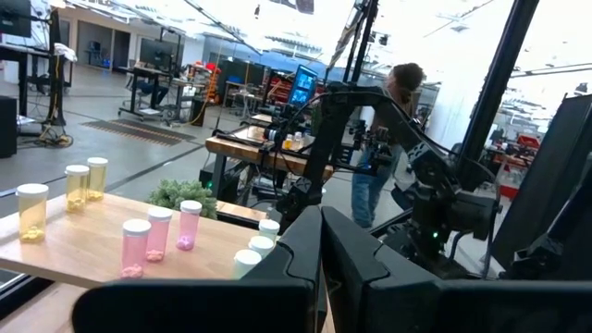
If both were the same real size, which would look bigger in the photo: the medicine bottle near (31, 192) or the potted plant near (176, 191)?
The medicine bottle
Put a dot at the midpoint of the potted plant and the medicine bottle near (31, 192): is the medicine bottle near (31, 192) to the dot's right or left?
Left
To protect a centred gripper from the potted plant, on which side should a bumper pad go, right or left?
Left
